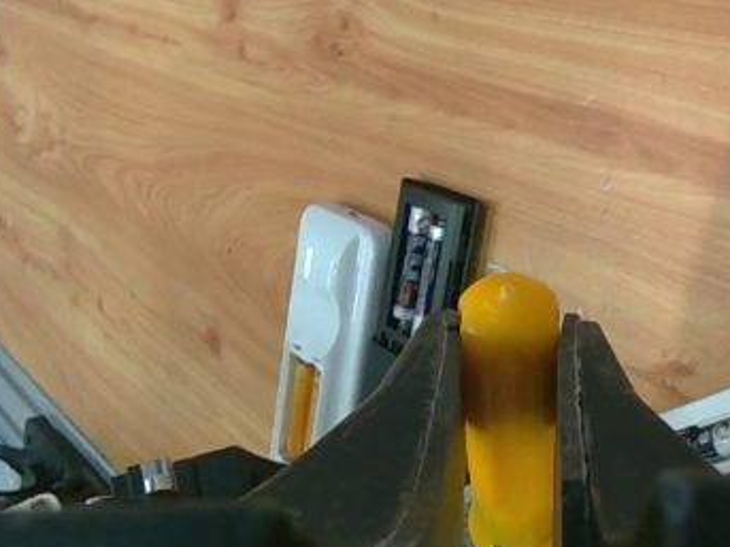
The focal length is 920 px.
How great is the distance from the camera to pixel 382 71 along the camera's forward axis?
1.156 feet

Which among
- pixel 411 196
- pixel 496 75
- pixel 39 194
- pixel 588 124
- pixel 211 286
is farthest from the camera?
pixel 39 194

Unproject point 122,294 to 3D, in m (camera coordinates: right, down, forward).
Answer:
(-0.135, 0.011, 0.548)

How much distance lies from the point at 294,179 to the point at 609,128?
170mm

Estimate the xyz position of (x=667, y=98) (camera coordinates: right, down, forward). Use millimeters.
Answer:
(87, -50, 252)

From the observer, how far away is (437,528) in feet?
0.28

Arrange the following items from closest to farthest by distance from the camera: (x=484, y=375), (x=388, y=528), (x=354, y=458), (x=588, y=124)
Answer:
(x=388, y=528) < (x=354, y=458) < (x=484, y=375) < (x=588, y=124)

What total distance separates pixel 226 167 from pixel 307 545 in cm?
41.6

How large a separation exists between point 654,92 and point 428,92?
0.324ft

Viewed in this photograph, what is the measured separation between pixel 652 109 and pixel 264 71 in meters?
0.21

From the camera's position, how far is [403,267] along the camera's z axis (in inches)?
13.07

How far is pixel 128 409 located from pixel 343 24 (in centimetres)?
28.1

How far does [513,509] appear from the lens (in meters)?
0.16

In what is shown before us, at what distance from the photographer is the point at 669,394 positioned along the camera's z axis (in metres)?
0.25

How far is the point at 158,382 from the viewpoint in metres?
0.52

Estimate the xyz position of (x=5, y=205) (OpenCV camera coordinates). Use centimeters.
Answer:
(-25.1, -4.9, 69.0)

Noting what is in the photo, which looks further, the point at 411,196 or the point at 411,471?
the point at 411,196

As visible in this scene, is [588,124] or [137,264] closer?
[588,124]

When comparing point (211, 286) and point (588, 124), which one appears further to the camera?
point (211, 286)

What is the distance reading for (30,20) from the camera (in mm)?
633

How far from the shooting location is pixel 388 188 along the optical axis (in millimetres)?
354

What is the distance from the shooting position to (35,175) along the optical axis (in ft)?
2.11

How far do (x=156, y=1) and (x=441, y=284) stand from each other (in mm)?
267
